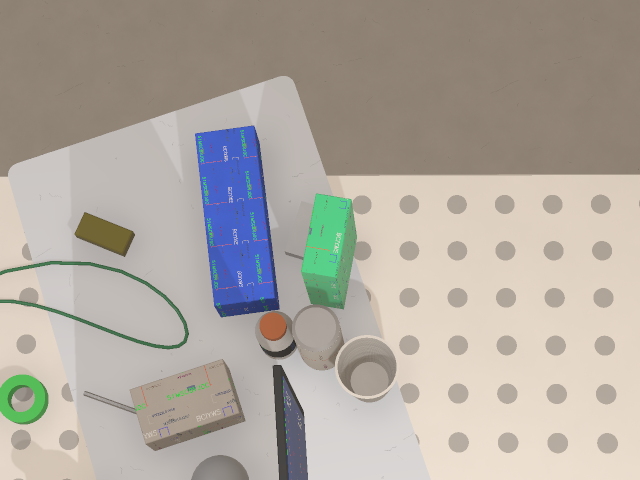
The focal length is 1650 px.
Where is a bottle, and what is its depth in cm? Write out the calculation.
Position in the image: (275, 335)
Opposite edges: (257, 338), (291, 332)
Span in pixels = sqrt((291 - 257)^2 + (338 - 332)^2) = 35 px
True span ≈ 4.0 cm
Distance = focal length * true span / span in pixels = 1650 * 4.0 / 35 = 188.6 cm
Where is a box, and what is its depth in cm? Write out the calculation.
Position in the image: (187, 405)
Opposite edges: (139, 421), (235, 389)
Span in pixels = sqrt((235 - 139)^2 + (421 - 389)^2) = 101 px
True span ≈ 11.3 cm
Distance = focal length * true span / span in pixels = 1650 * 11.3 / 101 = 184.6 cm
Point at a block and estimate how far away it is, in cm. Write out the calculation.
Position in the image: (104, 234)
Opposite edges: (79, 224), (130, 244)
Span in pixels = sqrt((130 - 79)^2 + (244 - 224)^2) = 55 px
True span ≈ 6.7 cm
Distance = focal length * true span / span in pixels = 1650 * 6.7 / 55 = 201.0 cm
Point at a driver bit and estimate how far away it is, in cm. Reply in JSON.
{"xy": [109, 402], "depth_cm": 193.1}
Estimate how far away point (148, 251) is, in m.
1.978
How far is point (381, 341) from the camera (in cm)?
183.2
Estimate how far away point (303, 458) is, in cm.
173.9
